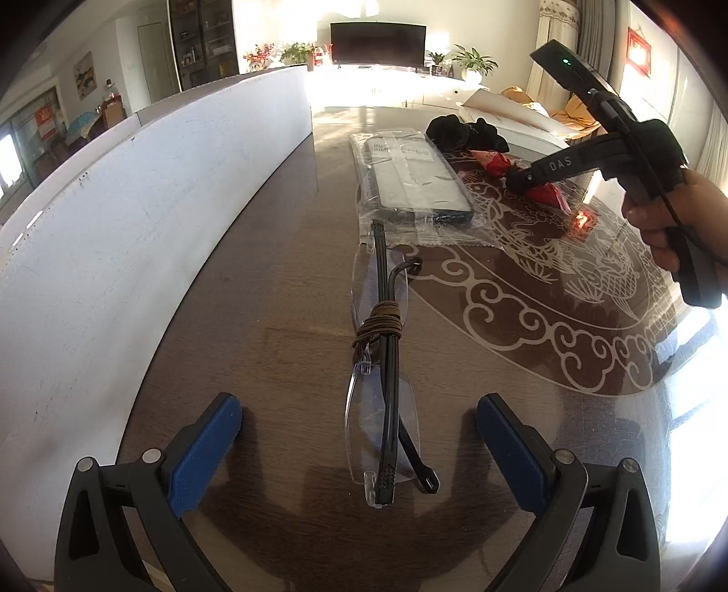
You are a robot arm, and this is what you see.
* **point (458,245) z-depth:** 0.17 m
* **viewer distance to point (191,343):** 0.13 m
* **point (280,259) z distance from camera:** 0.17 m
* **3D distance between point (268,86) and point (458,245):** 0.21 m
